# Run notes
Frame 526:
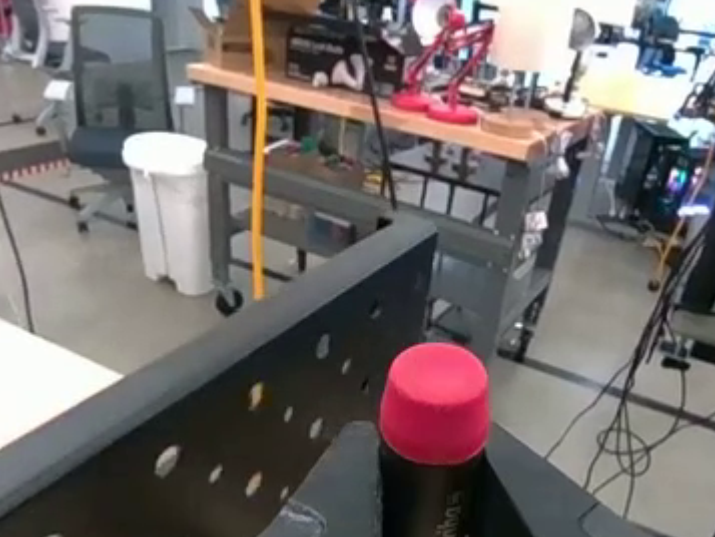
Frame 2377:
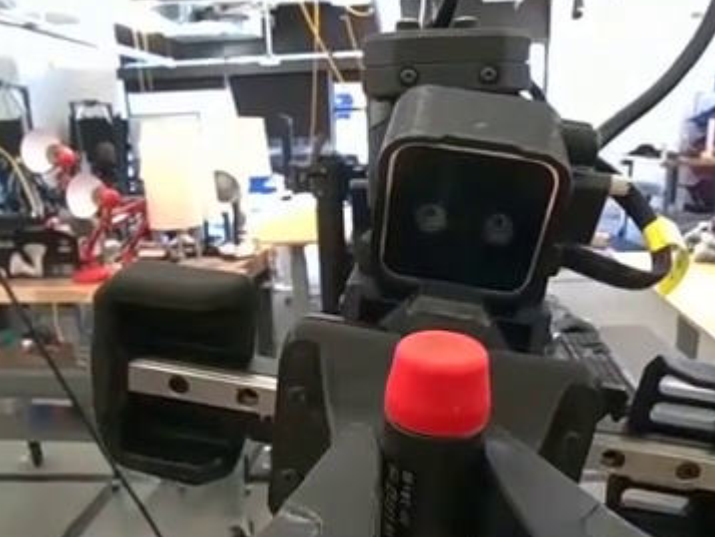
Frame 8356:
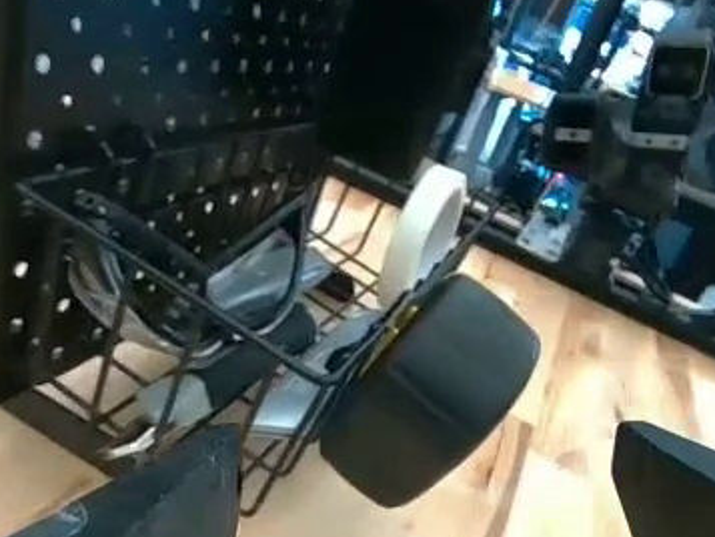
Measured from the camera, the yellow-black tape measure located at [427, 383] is 0.227 m away.
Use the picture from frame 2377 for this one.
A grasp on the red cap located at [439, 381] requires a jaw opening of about 0.014 m.
